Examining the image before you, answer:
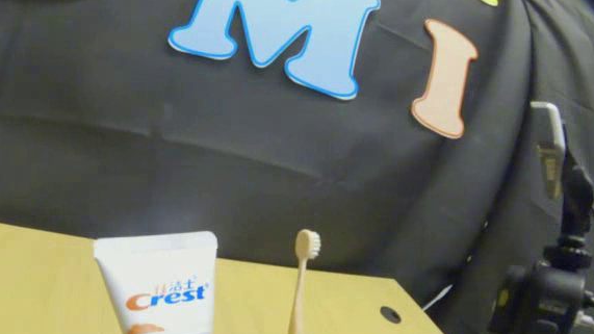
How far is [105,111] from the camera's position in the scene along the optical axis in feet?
1.886

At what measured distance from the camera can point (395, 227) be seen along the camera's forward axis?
90.1 cm

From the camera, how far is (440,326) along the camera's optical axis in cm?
103.8

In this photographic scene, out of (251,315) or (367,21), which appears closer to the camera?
(251,315)

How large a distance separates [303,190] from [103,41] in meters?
0.565

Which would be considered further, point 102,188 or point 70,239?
point 102,188

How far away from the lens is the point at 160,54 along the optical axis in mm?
596

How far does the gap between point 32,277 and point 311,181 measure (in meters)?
0.610

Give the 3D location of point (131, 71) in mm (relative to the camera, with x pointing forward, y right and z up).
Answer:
(580, -304, 230)

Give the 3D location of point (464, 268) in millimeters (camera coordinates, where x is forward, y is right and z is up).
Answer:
(1065, 645, -359)

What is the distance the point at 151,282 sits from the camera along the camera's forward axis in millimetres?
72

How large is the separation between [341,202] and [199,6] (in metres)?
0.592

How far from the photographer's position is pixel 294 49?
69.5 cm

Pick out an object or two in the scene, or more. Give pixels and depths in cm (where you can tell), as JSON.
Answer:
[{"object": "white toothpaste tube", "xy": [169, 318], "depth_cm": 7.4}, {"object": "toothbrush", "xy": [300, 297]}]

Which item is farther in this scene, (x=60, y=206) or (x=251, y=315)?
(x=60, y=206)

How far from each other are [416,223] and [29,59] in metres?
1.060

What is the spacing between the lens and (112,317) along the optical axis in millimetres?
365

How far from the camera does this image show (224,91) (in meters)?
0.659
